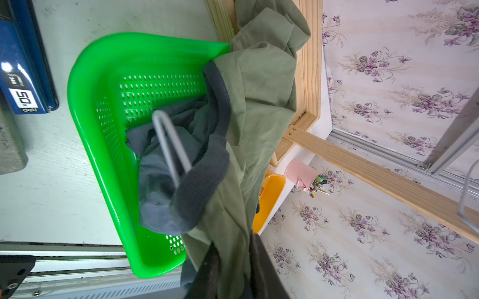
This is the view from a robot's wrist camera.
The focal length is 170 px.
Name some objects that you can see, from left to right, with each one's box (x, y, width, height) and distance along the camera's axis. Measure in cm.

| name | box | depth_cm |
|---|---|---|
| green plastic basket | [68, 33, 162, 245] | 23.4 |
| wooden frame | [205, 0, 117, 167] | 25.1 |
| wooden frame | [283, 125, 196, 118] | 32.2 |

